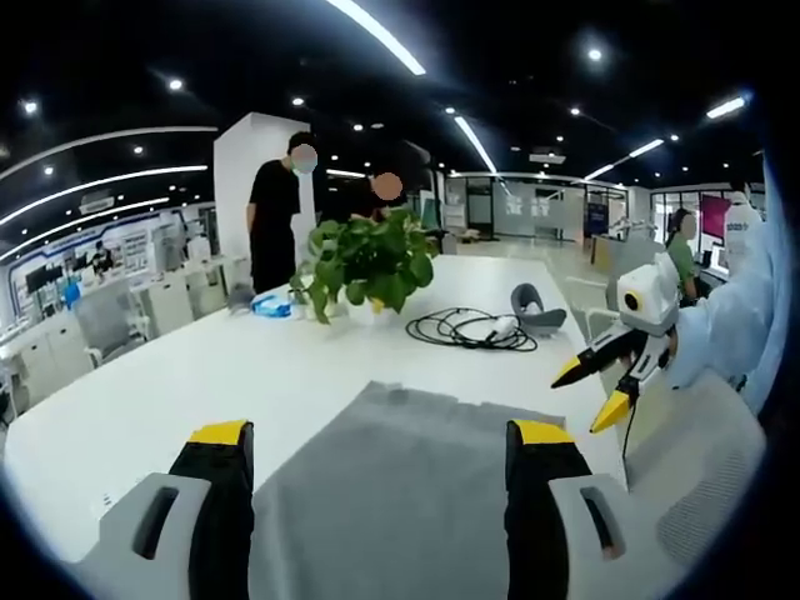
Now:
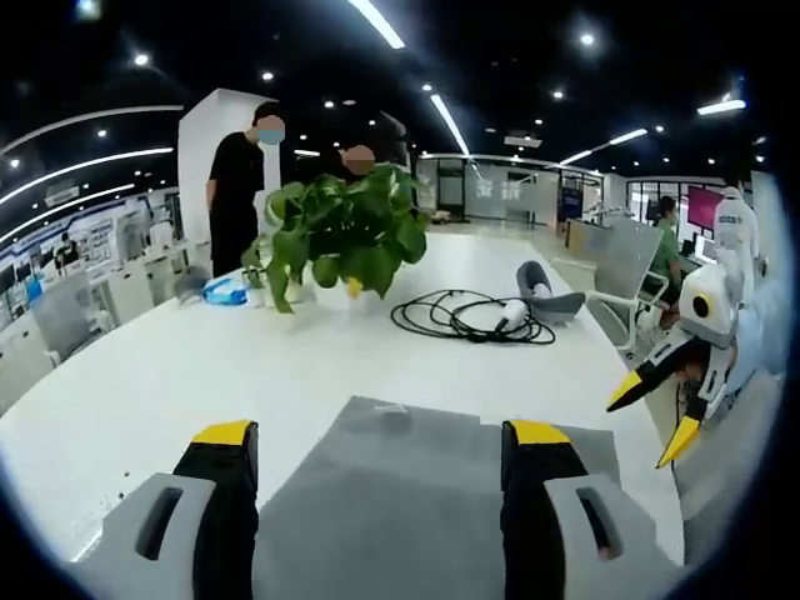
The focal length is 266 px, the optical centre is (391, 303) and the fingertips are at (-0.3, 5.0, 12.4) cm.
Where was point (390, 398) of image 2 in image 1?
[397, 382]
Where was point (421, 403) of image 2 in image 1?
[418, 387]
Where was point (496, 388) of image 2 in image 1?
[479, 382]
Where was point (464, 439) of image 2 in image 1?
[444, 412]
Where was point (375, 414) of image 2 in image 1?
[385, 391]
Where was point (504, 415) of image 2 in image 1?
[479, 398]
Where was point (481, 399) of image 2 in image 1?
[464, 388]
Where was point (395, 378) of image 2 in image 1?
[403, 375]
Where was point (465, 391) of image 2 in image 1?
[454, 384]
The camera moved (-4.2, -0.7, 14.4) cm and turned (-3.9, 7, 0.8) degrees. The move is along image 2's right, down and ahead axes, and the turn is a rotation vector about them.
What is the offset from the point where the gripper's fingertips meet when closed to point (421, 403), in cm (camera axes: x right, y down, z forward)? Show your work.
In image 1: (418, 387)
Lens distortion: small
With the camera's turn undone = (418, 387) rotated by (3.9, -7, -0.8) degrees = (386, 367)
Disparity in y = 367 - 403 = -36 px
Pixels from centre = 367 - 303 = 64 px
Depth = (focal length × move down - pixels from centre × move ahead) / disparity = (266 × (-0.7) - 64 × 14.4) / (-36) = (-186.2 - 921.6) / (-36) = -1107.8 / (-36) = 30.8 cm
Right of the camera ≈ 3.8 cm
Down from the camera ≈ 12.2 cm
From the fingertips = (right, down, depth) - fingertips = (3.8, 12.2, 30.8) - (-0.3, 5.0, 12.4) = (4.1, 7.2, 18.4) cm
Between the fingers? no
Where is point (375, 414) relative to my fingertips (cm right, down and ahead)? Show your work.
In image 1: (385, 391)
Lens distortion: small
With the camera's turn undone = (385, 391) rotated by (3.9, -7, -0.8) degrees = (354, 372)
Disparity in y = 372 - 414 = -42 px
Pixels from centre = 372 - 303 = 69 px
Depth = (focal length × move down - pixels from centre × move ahead) / disparity = (266 × (-0.7) - 69 × 14.4) / (-42) = (-186.2 - 993.6) / (-42) = -1179.8 / (-42) = 28.1 cm
Right of the camera ≈ -1.7 cm
Down from the camera ≈ 12.5 cm
From the fingertips = (right, down, depth) - fingertips = (-1.7, 12.5, 28.1) - (-0.3, 5.0, 12.4) = (-1.4, 7.5, 15.7) cm
Between the fingers? no
